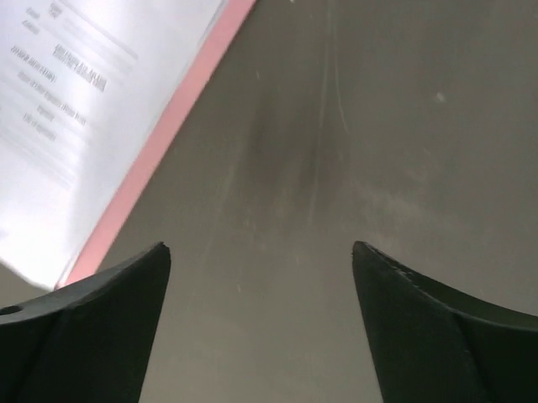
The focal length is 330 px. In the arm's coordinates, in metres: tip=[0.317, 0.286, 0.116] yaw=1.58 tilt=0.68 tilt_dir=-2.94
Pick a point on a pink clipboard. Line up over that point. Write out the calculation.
Pink clipboard: at (234, 14)
Where the gripper would land: (282, 204)
Gap right in the picture: about -0.034 m
Gap up in the picture: about 0.128 m
Picture right, in the arm's axes = (cos(yaw), sin(yaw)) = (cos(1.58), sin(1.58)) = (-0.009, 1.000)
Picture up, in the arm's axes = (-sin(yaw), cos(yaw)) = (-1.000, -0.009)
Move = gap right * picture right + gap up * picture up = -0.034 * (-0.009, 1.000) + 0.128 * (-1.000, -0.009) = (-0.128, -0.035) m
Target = tip + move = (0.317, 0.286) + (-0.128, -0.035) = (0.189, 0.251) m
Length of the move = sqrt((-0.128)^2 + (-0.035)^2) = 0.133 m
Lined up already (within 0.02 m)? 0.133 >= 0.02, so no
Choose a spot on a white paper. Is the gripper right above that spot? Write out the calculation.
White paper: at (92, 69)
Where the gripper would land: (282, 204)
Gap right in the picture: about -0.139 m
Gap up in the picture: about 0.096 m
Picture right, in the arm's axes = (cos(yaw), sin(yaw)) = (cos(1.58), sin(1.58)) = (-0.009, 1.000)
Picture up, in the arm's axes = (-sin(yaw), cos(yaw)) = (-1.000, -0.009)
Move = gap right * picture right + gap up * picture up = -0.139 * (-0.009, 1.000) + 0.096 * (-1.000, -0.009) = (-0.095, -0.140) m
Target = tip + move = (0.317, 0.286) + (-0.095, -0.140) = (0.222, 0.146) m
Length of the move = sqrt((-0.095)^2 + (-0.140)^2) = 0.169 m
Lined up (within 0.02 m)? 0.169 >= 0.02, so no
